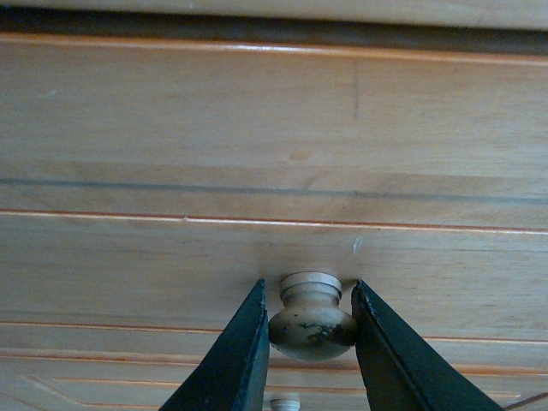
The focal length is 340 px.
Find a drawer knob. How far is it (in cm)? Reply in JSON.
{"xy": [312, 318], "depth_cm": 8.5}
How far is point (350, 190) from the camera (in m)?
0.072
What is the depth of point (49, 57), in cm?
5.3
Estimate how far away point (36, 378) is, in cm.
19.3
